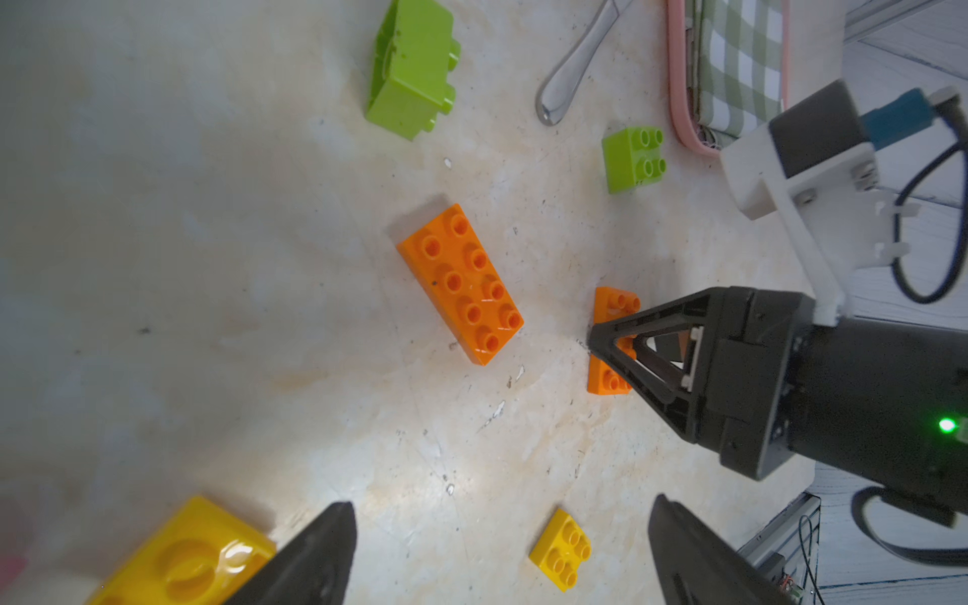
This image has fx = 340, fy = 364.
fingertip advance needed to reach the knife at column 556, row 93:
15.6 cm
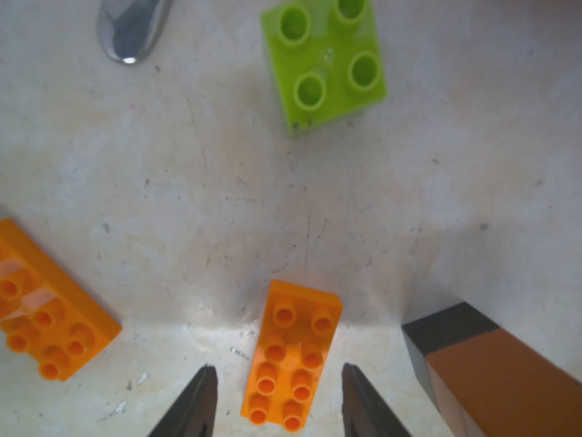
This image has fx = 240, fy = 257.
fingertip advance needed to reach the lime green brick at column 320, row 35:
2.7 cm
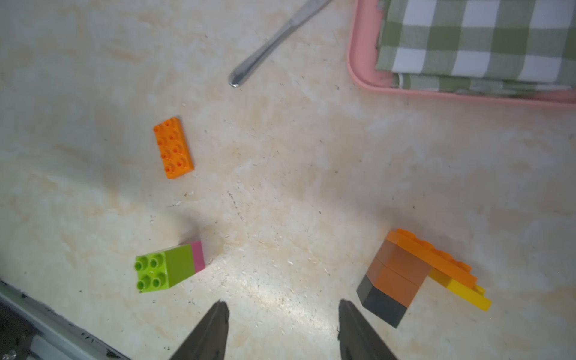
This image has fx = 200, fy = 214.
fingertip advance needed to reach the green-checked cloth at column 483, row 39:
15.0 cm
